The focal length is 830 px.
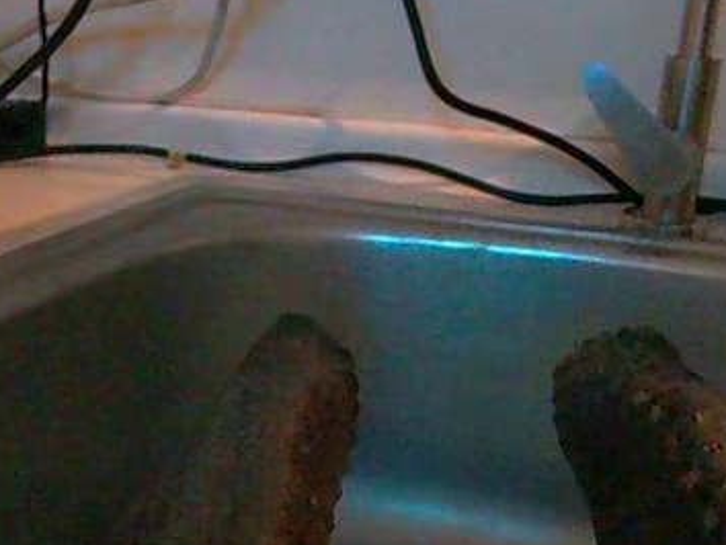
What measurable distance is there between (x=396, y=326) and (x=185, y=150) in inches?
8.07

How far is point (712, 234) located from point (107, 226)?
1.038ft

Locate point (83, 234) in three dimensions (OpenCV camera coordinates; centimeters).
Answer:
(-13.3, -1.8, 39.9)

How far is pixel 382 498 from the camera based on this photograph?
1.463ft

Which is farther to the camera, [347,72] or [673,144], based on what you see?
[347,72]

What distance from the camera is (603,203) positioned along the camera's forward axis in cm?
47.3

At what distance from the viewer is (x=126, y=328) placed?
36.5 cm

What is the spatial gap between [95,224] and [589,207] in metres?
0.271

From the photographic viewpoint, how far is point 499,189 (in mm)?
485

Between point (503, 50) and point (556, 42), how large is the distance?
31 millimetres

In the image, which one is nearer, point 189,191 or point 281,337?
point 281,337

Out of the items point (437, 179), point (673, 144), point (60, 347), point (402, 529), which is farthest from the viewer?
point (437, 179)

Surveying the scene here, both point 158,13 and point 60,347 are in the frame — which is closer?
point 60,347

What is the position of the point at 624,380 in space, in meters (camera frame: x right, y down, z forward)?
(0.028, 0.011, 0.085)

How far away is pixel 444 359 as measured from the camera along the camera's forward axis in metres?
0.433

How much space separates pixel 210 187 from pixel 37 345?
185mm

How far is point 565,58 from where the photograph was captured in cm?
46.6

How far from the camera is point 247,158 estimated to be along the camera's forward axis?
1.763 feet

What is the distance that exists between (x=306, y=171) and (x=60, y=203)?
150 millimetres

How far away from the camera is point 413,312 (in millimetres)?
432

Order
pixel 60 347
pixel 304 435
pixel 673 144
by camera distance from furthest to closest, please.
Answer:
pixel 673 144 > pixel 60 347 > pixel 304 435

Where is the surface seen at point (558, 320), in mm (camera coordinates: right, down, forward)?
(101, 25, 417)

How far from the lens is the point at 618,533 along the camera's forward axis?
0.082 m
